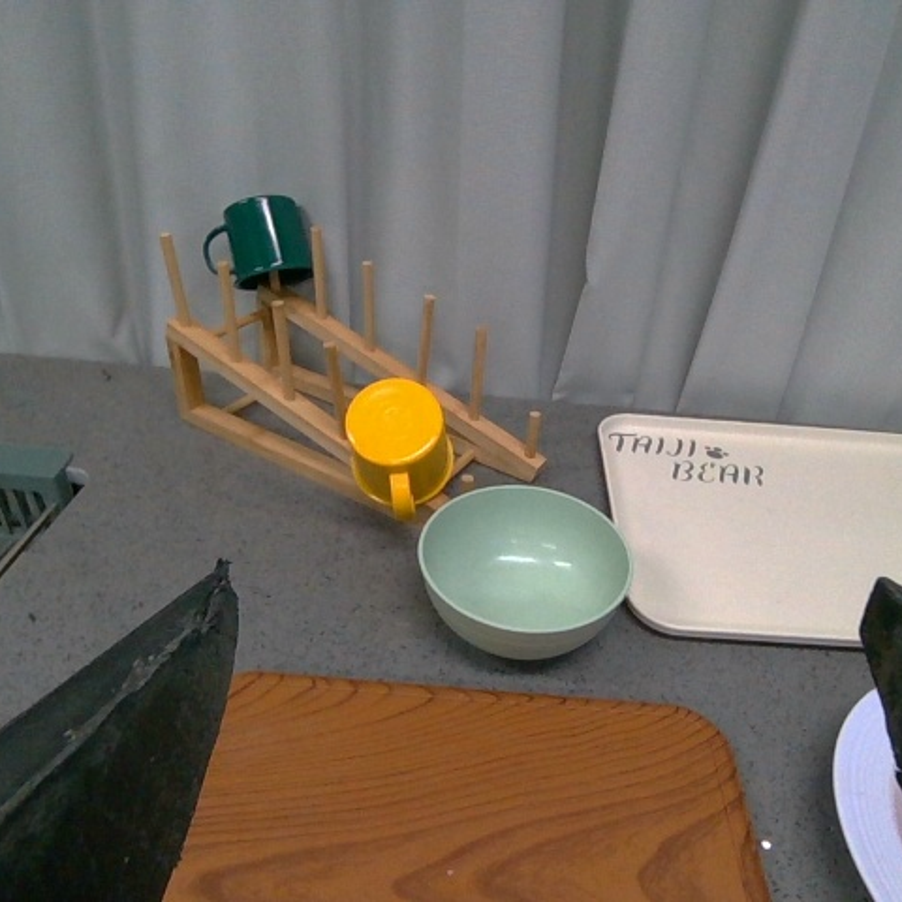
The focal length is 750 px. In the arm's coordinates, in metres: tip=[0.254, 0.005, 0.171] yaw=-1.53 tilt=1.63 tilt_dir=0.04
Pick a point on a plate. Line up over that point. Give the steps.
Plate: pixel (861, 799)
Spot straight below the gripper: below the image
Error right in the image ~ 0.194 m
Error up in the image ~ 0.176 m
Image right, in the arm's axes = (cos(yaw), sin(yaw)) = (cos(-1.53), sin(-1.53)) = (0.041, -0.999)
Image up, in the arm's axes = (-sin(yaw), cos(yaw)) = (0.999, 0.041)
Move = error right * image right + error up * image up = 0.194 * (0.041, -0.999) + 0.176 * (0.999, 0.041) = (0.184, -0.187) m
Goal = tip + move = (0.254, 0.005) + (0.184, -0.187) = (0.438, -0.182) m
Distance to move = sqrt(0.184**2 + (-0.187)**2) = 0.262 m
Lined up already (within 0.02 m)? 0.262 >= 0.02, so no
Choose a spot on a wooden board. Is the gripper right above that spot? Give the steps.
Wooden board: pixel (352, 790)
Spot straight below the gripper: below the image
Error right in the image ~ -0.065 m
Error up in the image ~ 0.184 m
Image right, in the arm's axes = (cos(yaw), sin(yaw)) = (cos(-1.53), sin(-1.53)) = (0.041, -0.999)
Image up, in the arm's axes = (-sin(yaw), cos(yaw)) = (0.999, 0.041)
Move = error right * image right + error up * image up = -0.065 * (0.041, -0.999) + 0.184 * (0.999, 0.041) = (0.181, 0.072) m
Goal = tip + move = (0.254, 0.005) + (0.181, 0.072) = (0.435, 0.077) m
Distance to move = sqrt(0.181**2 + 0.072**2) = 0.195 m
Lined up (within 0.02 m)? 0.195 >= 0.02, so no
